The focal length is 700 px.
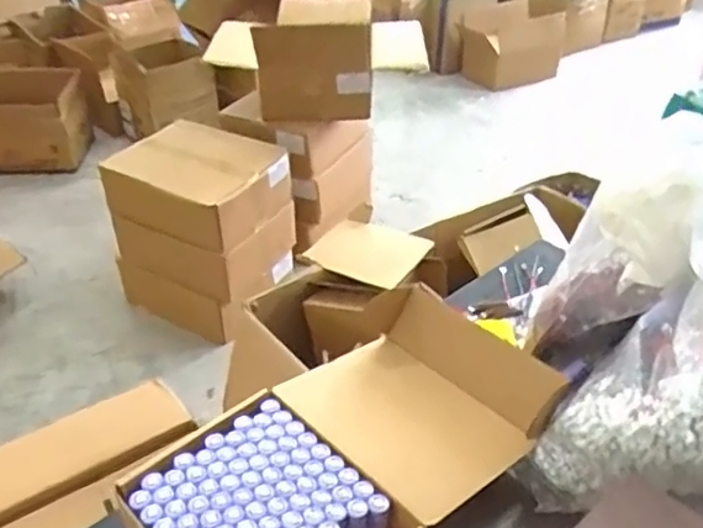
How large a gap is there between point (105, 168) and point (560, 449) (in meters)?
1.333

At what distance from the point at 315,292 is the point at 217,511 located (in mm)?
717

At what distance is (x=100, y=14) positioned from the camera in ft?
8.100

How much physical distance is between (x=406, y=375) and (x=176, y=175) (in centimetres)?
110.0

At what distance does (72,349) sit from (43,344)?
3.66 inches

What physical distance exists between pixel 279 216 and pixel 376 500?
122.7cm

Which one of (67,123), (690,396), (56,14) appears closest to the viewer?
(690,396)

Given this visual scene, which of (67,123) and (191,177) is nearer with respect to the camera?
(191,177)

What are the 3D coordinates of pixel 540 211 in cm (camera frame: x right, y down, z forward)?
(35.0, -9.7, 129.5)

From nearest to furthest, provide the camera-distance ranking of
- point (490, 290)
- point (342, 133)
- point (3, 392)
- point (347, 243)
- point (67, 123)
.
1. point (490, 290)
2. point (347, 243)
3. point (3, 392)
4. point (342, 133)
5. point (67, 123)

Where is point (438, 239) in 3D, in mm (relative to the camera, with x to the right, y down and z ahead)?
(157, -43, 1267)

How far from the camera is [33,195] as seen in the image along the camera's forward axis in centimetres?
210.8

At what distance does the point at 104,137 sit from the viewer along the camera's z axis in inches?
87.61

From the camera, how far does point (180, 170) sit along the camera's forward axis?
1.561m

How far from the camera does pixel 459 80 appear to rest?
9.220ft

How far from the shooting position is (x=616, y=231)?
0.525m

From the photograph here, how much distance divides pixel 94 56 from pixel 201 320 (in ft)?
3.985

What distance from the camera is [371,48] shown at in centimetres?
172.1

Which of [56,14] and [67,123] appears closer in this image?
[67,123]

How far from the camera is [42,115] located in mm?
2070

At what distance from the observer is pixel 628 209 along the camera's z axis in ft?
1.654

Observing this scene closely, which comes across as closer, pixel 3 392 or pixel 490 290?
pixel 490 290

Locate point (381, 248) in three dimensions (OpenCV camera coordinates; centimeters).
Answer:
(5.3, -2.7, 123.6)
